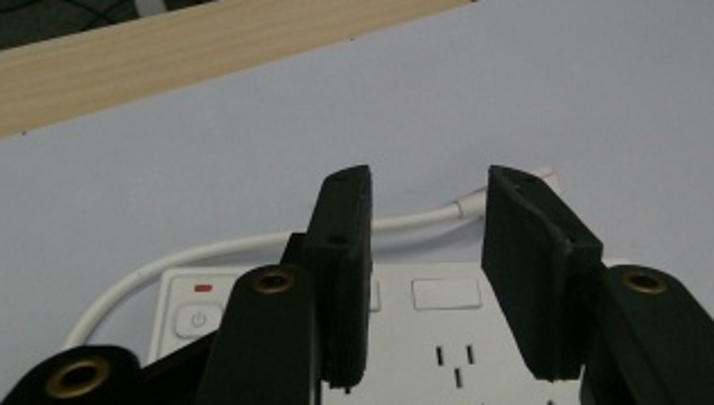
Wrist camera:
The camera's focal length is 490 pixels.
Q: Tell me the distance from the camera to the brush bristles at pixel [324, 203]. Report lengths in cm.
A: The camera can't see the brush bristles from here.
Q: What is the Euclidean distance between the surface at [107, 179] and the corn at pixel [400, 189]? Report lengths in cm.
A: No corn in view, so I can't say.
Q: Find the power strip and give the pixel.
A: [448, 390]
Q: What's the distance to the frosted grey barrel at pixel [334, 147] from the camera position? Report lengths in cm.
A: I can't see the frosted grey barrel here.
